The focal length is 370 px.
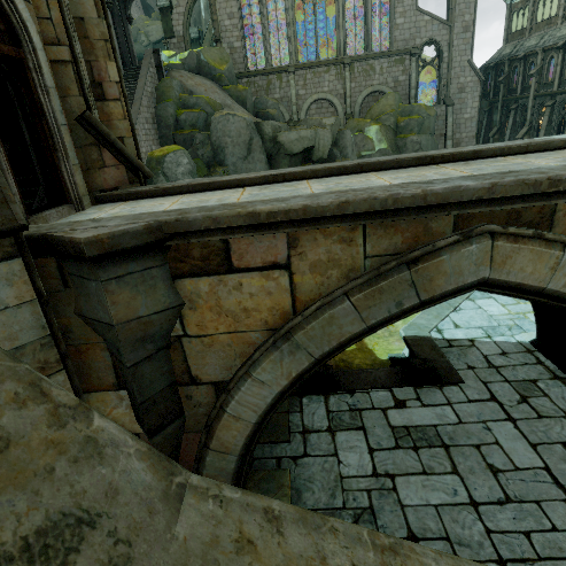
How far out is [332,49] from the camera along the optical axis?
63.5 meters

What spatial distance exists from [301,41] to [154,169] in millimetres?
57576

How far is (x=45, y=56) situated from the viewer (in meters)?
6.44

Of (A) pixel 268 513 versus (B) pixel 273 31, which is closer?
(A) pixel 268 513

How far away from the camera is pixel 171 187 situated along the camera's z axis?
25.1 feet

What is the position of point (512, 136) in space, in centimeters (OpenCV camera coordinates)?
(2240, -1446, 3737)

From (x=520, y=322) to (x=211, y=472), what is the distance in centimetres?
945

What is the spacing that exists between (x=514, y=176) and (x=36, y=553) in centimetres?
523

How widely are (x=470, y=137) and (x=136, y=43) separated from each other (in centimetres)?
4475

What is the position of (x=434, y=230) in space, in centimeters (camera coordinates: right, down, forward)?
(184, -65, 462)

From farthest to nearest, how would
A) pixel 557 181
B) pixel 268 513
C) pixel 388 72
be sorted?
pixel 388 72
pixel 557 181
pixel 268 513

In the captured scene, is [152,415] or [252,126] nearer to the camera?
[152,415]

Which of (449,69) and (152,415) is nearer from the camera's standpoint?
(152,415)

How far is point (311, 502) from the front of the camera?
629 centimetres

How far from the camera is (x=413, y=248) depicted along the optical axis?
15.4ft

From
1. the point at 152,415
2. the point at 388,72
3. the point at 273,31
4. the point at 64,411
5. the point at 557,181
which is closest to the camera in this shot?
the point at 64,411

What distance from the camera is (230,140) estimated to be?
823 inches

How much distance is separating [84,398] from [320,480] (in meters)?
4.26

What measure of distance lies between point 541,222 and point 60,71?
840 centimetres

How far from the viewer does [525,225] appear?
461 cm

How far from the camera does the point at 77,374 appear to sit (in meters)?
5.43

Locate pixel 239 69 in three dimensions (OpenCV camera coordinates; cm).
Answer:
(-404, -1932, 3281)

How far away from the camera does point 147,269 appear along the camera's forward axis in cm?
460
